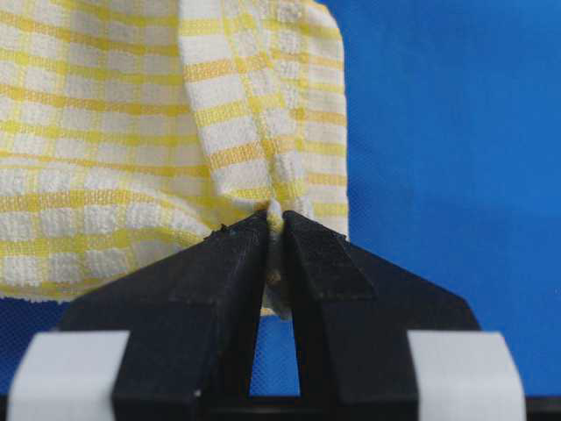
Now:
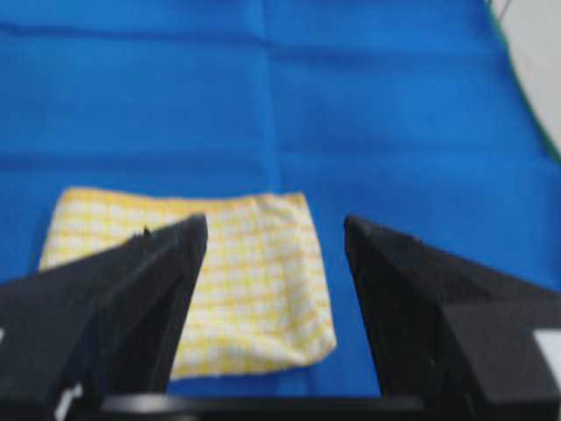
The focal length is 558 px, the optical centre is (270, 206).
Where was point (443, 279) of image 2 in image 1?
on the gripper
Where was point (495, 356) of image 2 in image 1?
on the gripper
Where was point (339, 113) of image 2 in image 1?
out of view
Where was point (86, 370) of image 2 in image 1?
on the gripper
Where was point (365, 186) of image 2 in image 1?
[464, 33]
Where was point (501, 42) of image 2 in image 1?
out of view
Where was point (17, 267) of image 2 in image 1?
out of view
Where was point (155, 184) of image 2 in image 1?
out of view
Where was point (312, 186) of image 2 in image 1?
[377, 14]
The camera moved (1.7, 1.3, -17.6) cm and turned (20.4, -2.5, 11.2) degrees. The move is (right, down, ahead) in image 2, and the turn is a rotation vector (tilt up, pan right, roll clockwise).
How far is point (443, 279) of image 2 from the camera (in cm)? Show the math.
Match in image 1: it moves with the camera, so can't triangulate
Depth by eye ~ 10.6 cm
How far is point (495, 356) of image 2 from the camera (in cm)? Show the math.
Match in image 1: it moves with the camera, so can't triangulate
Depth by eye ~ 9.0 cm
